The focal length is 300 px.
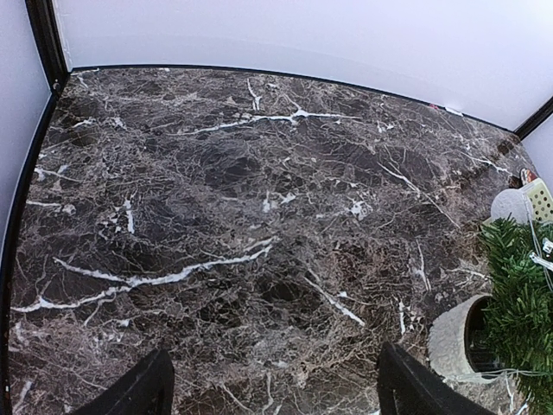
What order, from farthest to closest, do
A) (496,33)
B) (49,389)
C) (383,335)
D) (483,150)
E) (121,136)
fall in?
(483,150) > (496,33) > (121,136) > (383,335) > (49,389)

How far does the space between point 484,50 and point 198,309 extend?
2.250 feet

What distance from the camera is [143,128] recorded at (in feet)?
1.103

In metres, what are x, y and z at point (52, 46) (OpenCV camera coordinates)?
(-0.325, -0.244, 0.315)

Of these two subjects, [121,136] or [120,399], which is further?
[121,136]

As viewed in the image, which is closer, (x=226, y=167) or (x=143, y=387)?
(x=143, y=387)

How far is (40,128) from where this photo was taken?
33.4 cm

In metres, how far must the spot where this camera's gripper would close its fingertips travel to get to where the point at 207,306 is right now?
0.184

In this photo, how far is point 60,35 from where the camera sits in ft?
1.059

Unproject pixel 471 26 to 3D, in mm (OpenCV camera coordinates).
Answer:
(378, -340, 390)

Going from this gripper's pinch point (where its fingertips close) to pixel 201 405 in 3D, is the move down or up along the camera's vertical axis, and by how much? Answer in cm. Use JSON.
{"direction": "down", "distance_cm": 11.9}

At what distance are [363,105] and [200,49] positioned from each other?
284 mm

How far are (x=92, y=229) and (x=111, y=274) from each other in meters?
0.053

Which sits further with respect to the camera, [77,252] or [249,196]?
[249,196]

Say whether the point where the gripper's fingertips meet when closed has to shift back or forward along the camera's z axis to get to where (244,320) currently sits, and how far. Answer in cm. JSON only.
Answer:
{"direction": "forward", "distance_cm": 17.3}

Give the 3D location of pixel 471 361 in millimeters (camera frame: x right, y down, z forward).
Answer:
(202, 153, 221)

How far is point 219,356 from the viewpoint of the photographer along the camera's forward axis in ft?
0.799

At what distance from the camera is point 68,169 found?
28.7 cm

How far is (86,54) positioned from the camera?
14.45 inches

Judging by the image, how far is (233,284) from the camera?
10.98 inches

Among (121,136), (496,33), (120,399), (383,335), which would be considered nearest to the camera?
(120,399)

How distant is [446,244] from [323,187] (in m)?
0.203

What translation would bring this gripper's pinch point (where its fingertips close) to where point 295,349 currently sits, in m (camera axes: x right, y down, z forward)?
(0.023, 0.081, 0.170)

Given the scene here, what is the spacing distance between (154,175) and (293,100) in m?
0.235

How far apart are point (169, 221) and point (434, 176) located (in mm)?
401

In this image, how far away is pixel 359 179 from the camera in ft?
1.256

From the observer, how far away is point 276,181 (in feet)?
1.137
